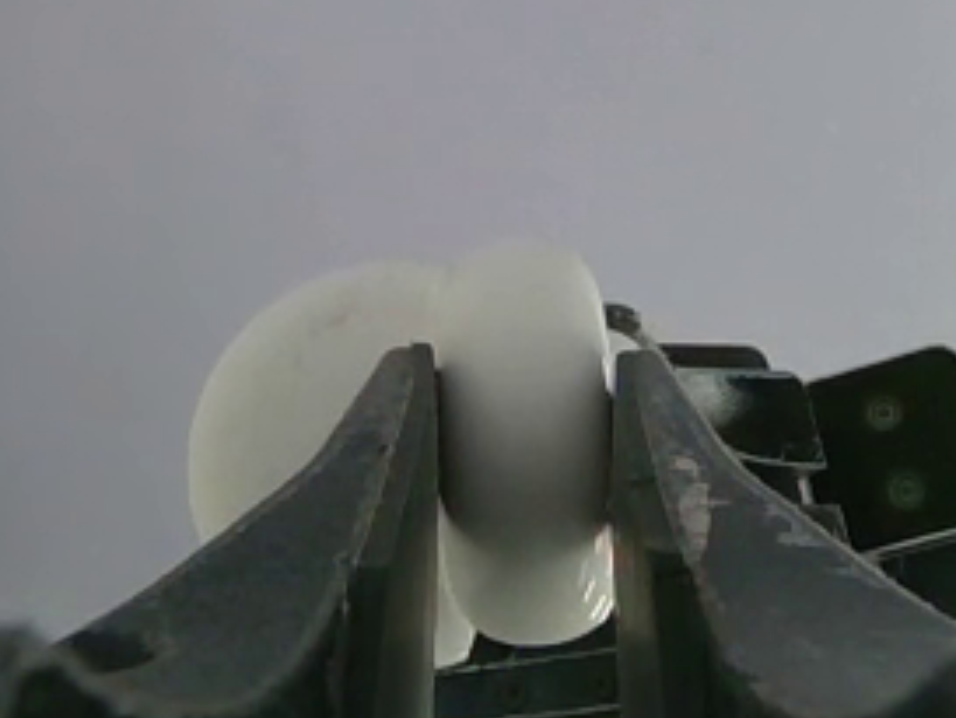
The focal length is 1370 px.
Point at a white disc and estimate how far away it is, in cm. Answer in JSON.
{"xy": [520, 344], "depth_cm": 14.6}
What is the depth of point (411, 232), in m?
0.807
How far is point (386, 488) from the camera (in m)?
0.102
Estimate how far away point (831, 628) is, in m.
0.077
